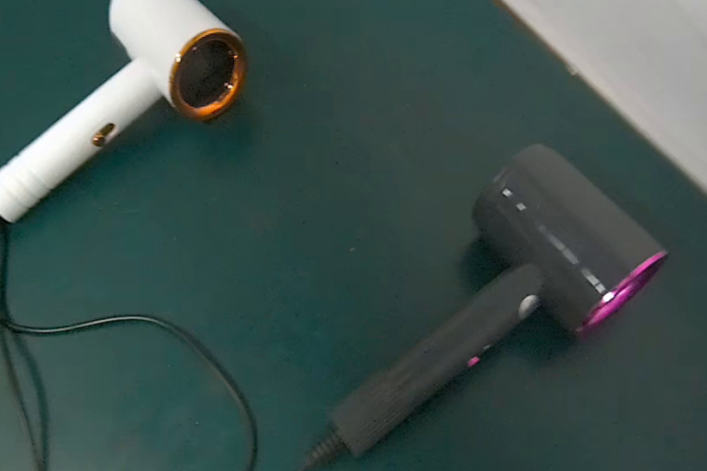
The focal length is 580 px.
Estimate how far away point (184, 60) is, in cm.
47.4
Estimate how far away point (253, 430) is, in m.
0.409
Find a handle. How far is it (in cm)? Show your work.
Pixel: (366, 416)
Endpoints: (339, 437), (540, 277)
Size in the image = √((540 − 339)² + (437 − 277)²) = 257 px
Actual size ≈ 16.9 cm
Depth = focal length × actual size / size in the image = 580 × 16.9 / 257 = 38.1 cm
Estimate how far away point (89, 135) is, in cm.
48.5
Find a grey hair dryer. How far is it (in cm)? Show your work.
Pixel: (584, 258)
Endpoints: (390, 432), (603, 193)
Size in the image = √((603 − 390)² + (432 − 193)²) = 320 px
Actual size ≈ 20.5 cm
Depth = focal length × actual size / size in the image = 580 × 20.5 / 320 = 37.2 cm
